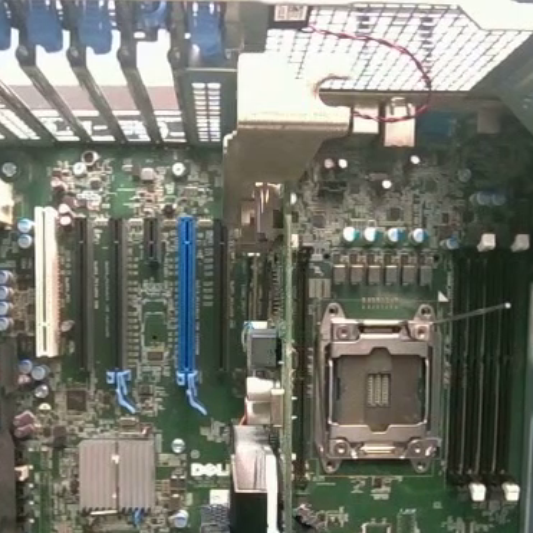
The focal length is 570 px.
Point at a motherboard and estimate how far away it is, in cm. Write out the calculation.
Pixel: (148, 313)
Edge pixels: (19, 354), (522, 349)
Apparent size = √((522 - 19)² + (354 - 349)²) = 503 px
Actual size ≈ 30.3 cm
Distance = focal length · actual size / apparent size = 570 · 30.3 / 503 = 34.3 cm
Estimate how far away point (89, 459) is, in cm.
33.9
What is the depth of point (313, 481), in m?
0.35
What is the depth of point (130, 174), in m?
0.33
